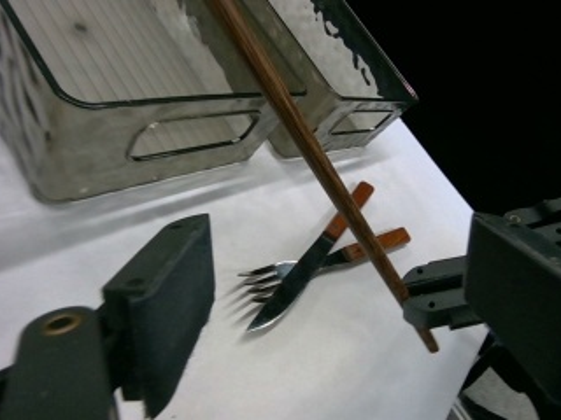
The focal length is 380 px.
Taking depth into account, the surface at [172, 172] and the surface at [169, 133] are 3.9 cm apart.
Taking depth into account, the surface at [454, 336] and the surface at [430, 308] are 19.9 cm apart.
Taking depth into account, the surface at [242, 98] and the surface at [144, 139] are 7.9 cm apart.
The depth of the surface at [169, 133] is 26.8 cm.
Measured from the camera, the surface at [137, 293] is 6.8 cm away.
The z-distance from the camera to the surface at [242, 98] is 21.1 cm.
